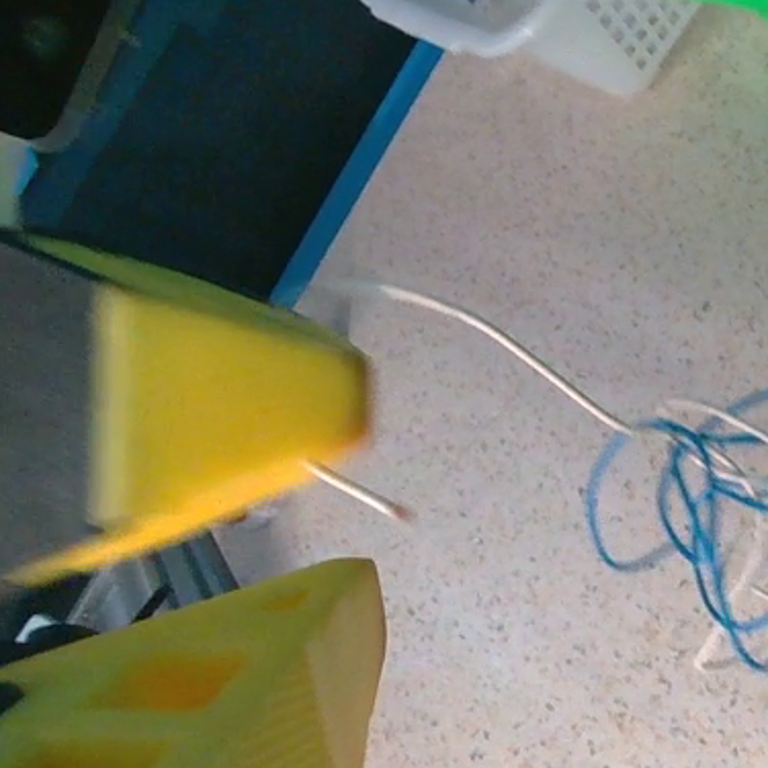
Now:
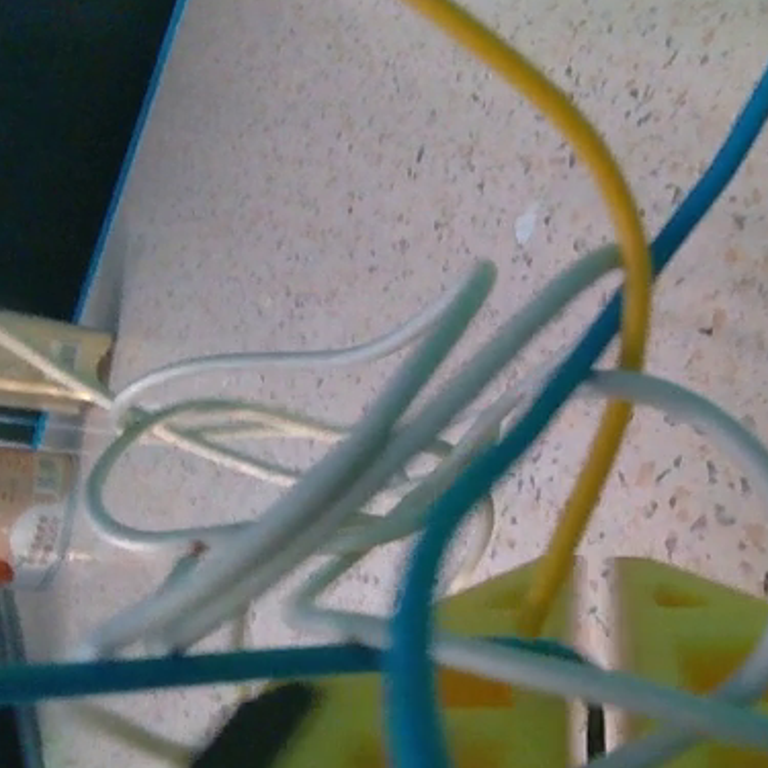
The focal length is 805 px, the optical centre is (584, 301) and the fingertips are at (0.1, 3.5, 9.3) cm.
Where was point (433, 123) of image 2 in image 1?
[717, 288]
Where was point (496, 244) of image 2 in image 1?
out of view
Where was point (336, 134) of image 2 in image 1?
[619, 265]
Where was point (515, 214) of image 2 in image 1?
out of view
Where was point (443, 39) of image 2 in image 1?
[727, 233]
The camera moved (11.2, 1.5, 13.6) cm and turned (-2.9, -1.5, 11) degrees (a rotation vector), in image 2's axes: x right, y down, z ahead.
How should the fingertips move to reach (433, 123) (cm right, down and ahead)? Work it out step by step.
In image 1: (717, 288)
Lens distortion: small
Corrected for the turn = (717, 288) rotated by (2.9, 1.5, -11) degrees = (730, 220)
Disparity in x = 730 - 433 = 297 px
Pixels from centre = 730 - 584 = 146 px
Depth = (focal length * move right - pixels from centre * move ahead) / disparity = (805 * 11.2 - 146 * 13.6) / 297 = (9016 - 1985.6) / 297 = 7030.4 / 297 = 23.7 cm
Right of the camera = (x - centre x) * depth / focal length = (433 - 584) * 23.7 / 805 = -4.4 cm
Down from the camera = (y - centre y) * depth / focal length = (123 - 301) * 23.7 / 805 = -5.2 cm
From the fingertips = (right, down, depth) - fingertips = (-4.4, -5.2, 23.7) - (0.1, 3.5, 9.3) = (-4.5, -8.7, 14.4) cm
Between the fingers? no
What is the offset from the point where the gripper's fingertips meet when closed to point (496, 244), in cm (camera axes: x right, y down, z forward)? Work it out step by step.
In image 1: out of view, so can't triangulate
Depth ~ 19.8 cm
Right of the camera = (x - centre x) * depth / focal length = (496 - 584) * 19.8 / 805 = -2.2 cm
Down from the camera = (y - centre y) * depth / focal length = (244 - 301) * 19.8 / 805 = -1.4 cm
From the fingertips = (right, down, depth) - fingertips = (-2.2, -1.4, 19.8) - (0.1, 3.5, 9.3) = (-2.3, -4.9, 10.5) cm
Between the fingers? no
